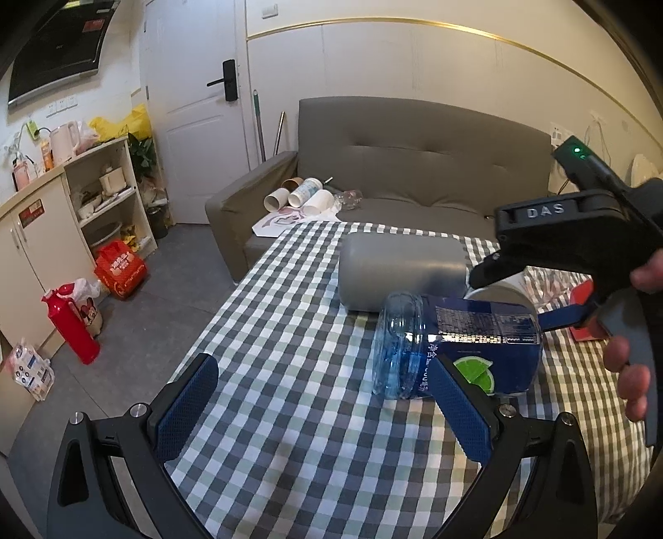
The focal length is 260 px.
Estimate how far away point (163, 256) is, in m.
1.385
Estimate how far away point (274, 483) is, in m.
0.117
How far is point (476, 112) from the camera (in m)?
0.715
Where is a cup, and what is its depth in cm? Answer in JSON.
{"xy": [274, 201], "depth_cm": 92.8}
